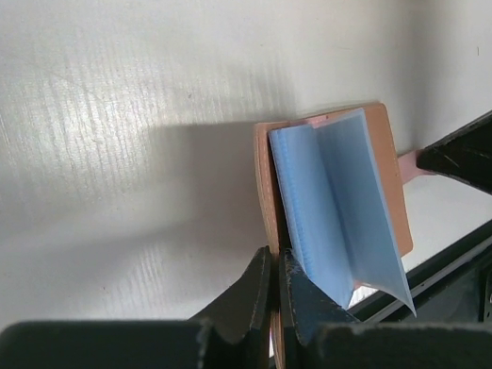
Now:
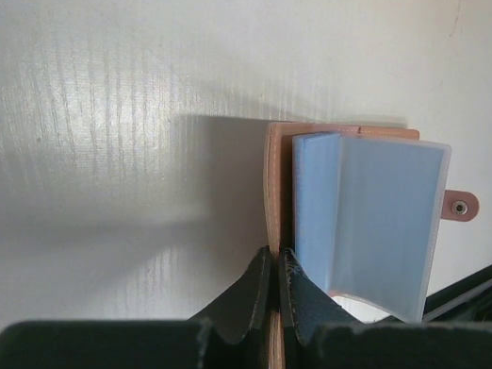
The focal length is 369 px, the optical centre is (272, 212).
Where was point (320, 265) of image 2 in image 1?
hidden
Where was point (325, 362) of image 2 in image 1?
on the gripper
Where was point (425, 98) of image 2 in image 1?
[381, 65]
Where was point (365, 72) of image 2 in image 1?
[305, 51]
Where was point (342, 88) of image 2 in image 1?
[282, 73]
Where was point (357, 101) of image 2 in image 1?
[302, 83]
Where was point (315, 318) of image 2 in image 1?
on the gripper
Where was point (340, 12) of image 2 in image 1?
out of view
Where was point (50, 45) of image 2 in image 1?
out of view
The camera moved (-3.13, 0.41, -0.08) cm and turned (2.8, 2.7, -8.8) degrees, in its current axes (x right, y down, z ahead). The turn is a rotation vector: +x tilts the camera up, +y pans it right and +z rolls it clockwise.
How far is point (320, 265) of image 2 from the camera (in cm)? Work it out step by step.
Same point in image 1: hidden, so can't triangulate
Depth ~ 16.8 cm
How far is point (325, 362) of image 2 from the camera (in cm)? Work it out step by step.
Same point in image 1: it moves with the camera, so can't triangulate
Depth ~ 3.1 cm
